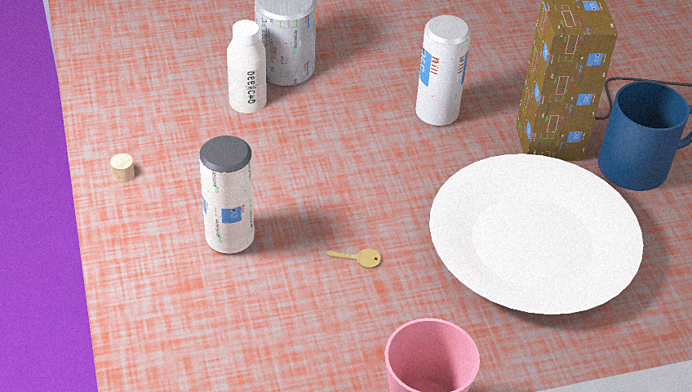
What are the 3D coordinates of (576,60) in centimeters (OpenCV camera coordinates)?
(25.0, -14.8, 121.9)

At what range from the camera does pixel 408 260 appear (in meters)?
1.220

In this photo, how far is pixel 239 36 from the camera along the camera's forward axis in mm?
1295

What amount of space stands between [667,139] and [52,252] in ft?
3.974

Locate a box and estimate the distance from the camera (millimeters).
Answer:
[565, 77], 1237 millimeters

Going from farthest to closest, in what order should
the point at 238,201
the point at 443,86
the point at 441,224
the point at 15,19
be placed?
1. the point at 15,19
2. the point at 443,86
3. the point at 441,224
4. the point at 238,201

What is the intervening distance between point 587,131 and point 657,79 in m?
0.203

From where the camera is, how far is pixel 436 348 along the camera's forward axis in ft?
3.545

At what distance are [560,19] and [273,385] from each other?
494 millimetres

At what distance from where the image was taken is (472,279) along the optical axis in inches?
46.52

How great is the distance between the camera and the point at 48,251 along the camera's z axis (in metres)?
2.051

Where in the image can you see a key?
(361,258)

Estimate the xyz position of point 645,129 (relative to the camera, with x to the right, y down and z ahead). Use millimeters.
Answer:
(331, -73, 1238)

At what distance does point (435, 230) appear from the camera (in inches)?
48.05

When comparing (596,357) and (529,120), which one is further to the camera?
(529,120)

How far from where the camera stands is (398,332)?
1.051 meters

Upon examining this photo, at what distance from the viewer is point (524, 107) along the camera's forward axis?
1328 mm

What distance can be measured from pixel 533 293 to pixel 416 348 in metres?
0.173

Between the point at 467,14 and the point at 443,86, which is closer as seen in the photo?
the point at 443,86
